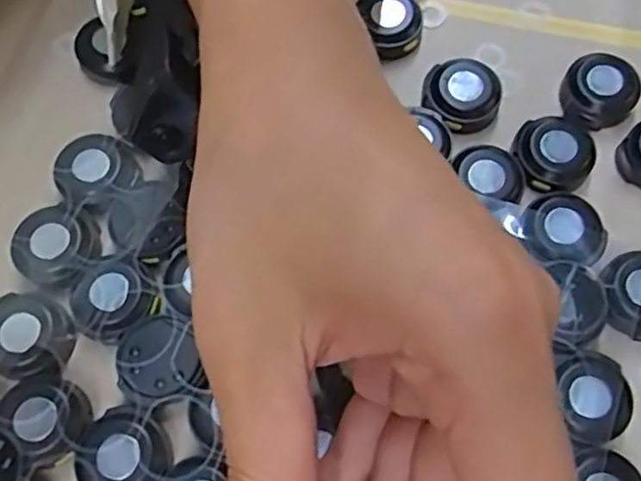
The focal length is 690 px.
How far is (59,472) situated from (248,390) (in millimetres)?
133

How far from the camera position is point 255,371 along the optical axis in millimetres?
132

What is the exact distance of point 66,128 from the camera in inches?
11.31

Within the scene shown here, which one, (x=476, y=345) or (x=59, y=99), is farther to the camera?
(x=59, y=99)

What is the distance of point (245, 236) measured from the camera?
0.426 feet

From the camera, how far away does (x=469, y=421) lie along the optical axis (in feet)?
0.359

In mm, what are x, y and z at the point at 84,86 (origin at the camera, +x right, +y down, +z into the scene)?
(-97, -64, 288)

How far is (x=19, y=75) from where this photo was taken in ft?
0.979

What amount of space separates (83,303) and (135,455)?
0.056 meters

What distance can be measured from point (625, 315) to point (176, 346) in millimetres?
156

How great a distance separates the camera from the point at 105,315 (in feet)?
0.788

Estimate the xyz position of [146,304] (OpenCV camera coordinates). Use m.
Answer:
(-0.062, 0.023, 0.246)

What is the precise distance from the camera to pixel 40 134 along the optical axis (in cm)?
29.0

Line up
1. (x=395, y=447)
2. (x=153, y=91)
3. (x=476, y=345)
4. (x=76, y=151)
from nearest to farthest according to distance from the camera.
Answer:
(x=476, y=345), (x=395, y=447), (x=153, y=91), (x=76, y=151)

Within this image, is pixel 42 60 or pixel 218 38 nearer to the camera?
pixel 218 38

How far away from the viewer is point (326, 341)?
134 millimetres

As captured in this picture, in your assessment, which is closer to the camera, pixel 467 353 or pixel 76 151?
pixel 467 353

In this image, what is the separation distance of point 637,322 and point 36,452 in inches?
8.10

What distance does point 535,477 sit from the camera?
0.106 meters

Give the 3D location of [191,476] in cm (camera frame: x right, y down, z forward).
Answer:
(-4.1, 7.5, 22.0)

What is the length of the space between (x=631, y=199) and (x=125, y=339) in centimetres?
19.6

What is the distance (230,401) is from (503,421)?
0.054 m

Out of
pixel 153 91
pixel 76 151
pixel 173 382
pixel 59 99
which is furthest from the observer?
pixel 59 99
